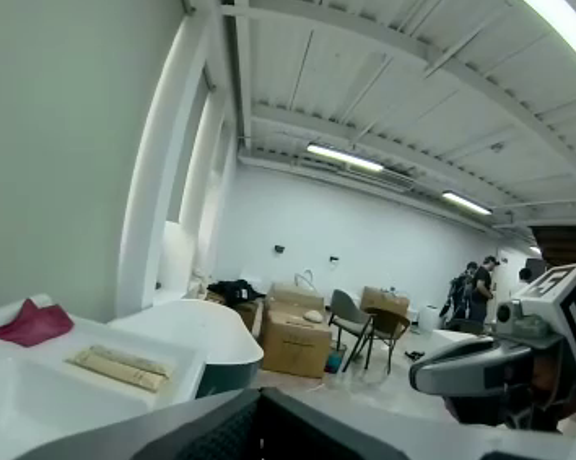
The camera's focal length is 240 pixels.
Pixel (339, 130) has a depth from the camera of 3.38 meters.
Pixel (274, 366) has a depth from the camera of 1.95 meters.
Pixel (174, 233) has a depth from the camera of 2.28 meters.
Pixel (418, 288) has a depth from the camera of 4.40 meters.
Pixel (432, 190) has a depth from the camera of 4.27 meters.
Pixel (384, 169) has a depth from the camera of 3.93 meters.
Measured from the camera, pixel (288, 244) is 4.26 meters away.
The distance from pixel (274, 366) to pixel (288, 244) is 2.50 meters.
